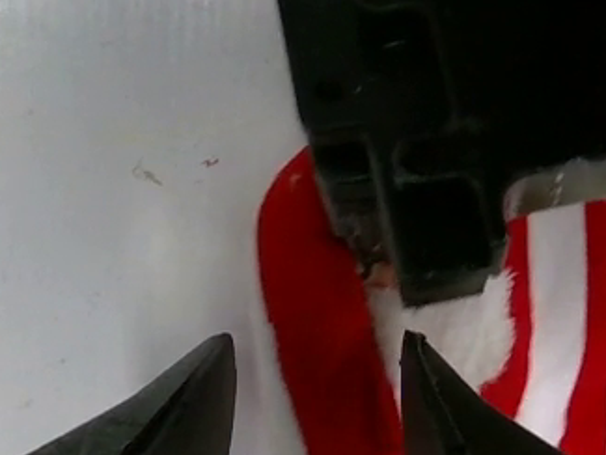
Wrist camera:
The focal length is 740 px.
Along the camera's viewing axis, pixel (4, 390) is 174 mm out.
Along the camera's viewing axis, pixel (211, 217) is 174 mm out.
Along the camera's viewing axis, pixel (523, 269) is 178 mm out.
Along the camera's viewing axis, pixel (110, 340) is 176 mm out.
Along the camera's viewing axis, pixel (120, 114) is 166 mm out.
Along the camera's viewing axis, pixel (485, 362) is 177 mm out.
